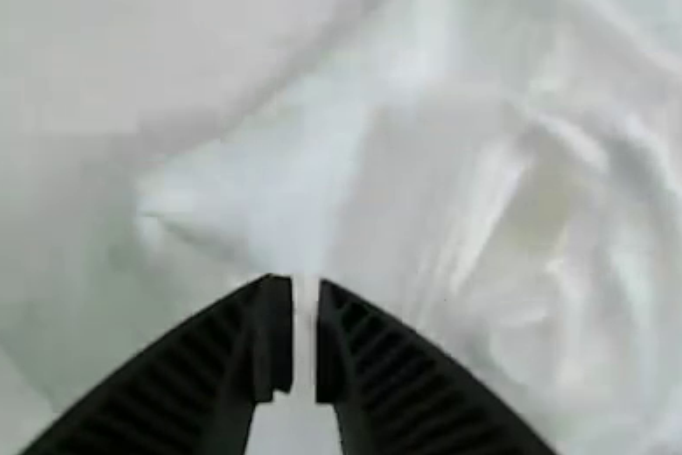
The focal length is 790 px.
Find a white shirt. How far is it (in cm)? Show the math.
Pixel: (542, 189)
Opposite edges: (360, 23), (677, 450)
Size in the image = sqrt((677 - 360)^2 + (450 - 23)^2) = 532 px
Physical size ≈ 13.5 cm
Depth = focal length * physical size / size in the image = 790 * 13.5 / 532 = 20.0 cm
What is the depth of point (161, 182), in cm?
19.1
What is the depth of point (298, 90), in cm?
18.6
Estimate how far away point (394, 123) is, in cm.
18.7
